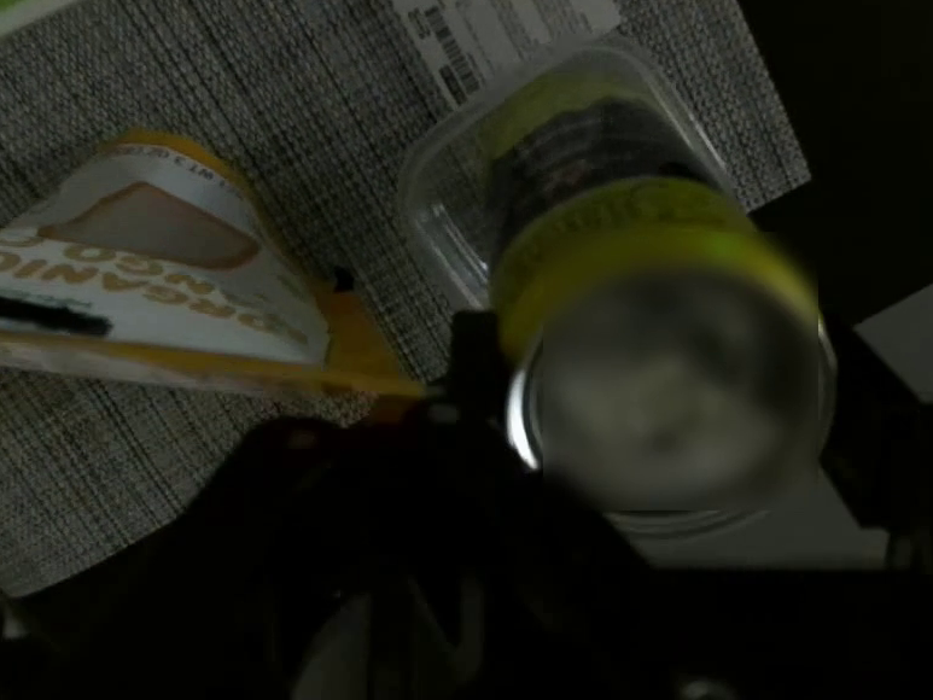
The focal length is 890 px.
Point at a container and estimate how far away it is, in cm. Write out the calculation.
Location: (579, 231)
Edge pixels: (517, 372), (746, 217)
Span in the image = sqrt((746 - 517)^2 + (372 - 217)^2) = 277 px
Physical span ≈ 4.7 cm
Distance from the camera = focal length * physical span / span in the image = 890 * 4.7 / 277 = 15.1 cm
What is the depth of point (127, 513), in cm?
31.6
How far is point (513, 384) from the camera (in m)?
0.141
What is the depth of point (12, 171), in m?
0.280
